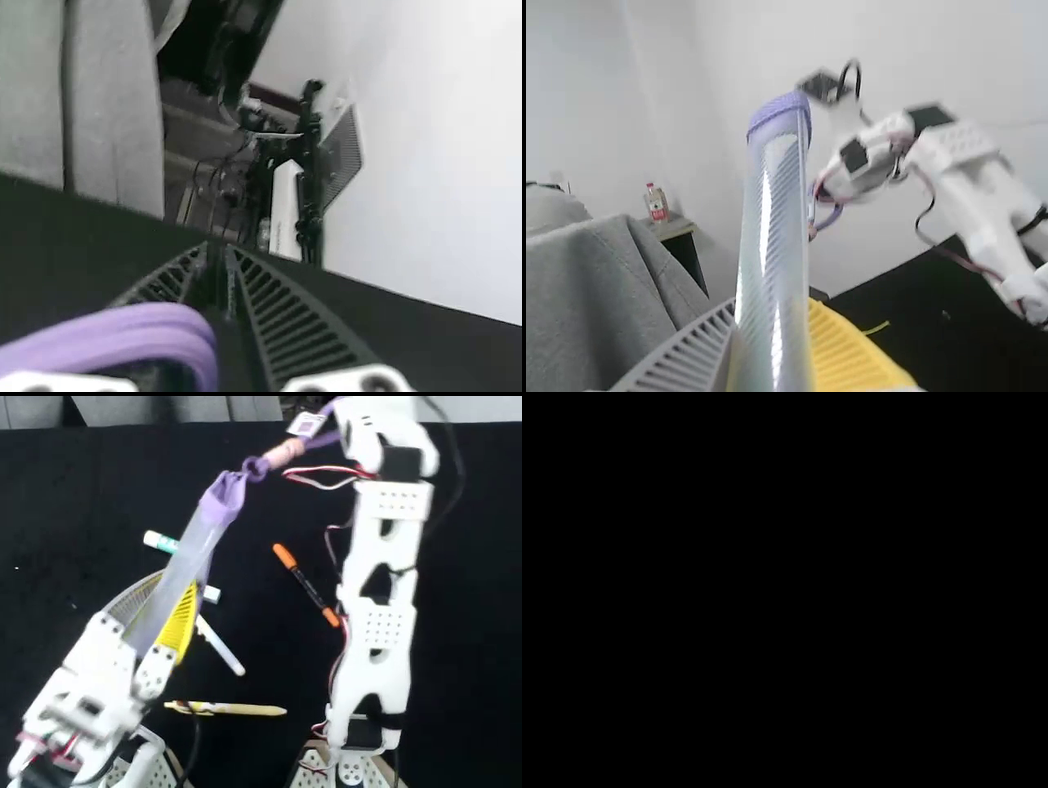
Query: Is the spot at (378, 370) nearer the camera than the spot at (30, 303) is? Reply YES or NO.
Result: YES
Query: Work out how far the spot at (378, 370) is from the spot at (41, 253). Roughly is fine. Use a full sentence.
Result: A straight line from the spot at (378, 370) to the spot at (41, 253) would be 30 centimetres long.
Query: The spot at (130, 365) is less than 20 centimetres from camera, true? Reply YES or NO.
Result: YES
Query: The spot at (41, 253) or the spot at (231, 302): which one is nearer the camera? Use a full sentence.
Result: Of the spot at (41, 253) and the spot at (231, 302), the one in front from the camera's view is the spot at (231, 302).
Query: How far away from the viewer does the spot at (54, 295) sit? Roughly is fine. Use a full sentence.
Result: Relative to the camera, the spot at (54, 295) sits at a depth of 30 centimetres.
